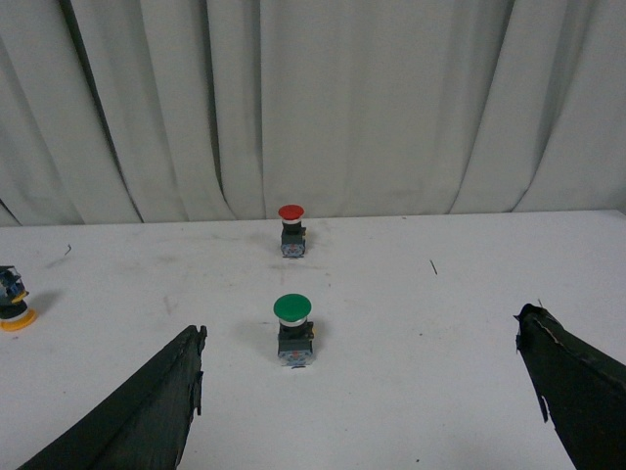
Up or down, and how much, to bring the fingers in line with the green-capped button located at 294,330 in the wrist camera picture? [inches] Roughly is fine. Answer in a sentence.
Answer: Offset is 8 inches down.
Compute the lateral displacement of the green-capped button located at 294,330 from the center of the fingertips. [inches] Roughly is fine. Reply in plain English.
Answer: For the green-capped button located at 294,330: 1 inch to the left.
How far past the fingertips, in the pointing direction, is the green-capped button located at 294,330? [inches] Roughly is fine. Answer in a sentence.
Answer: That'd be 9 inches.
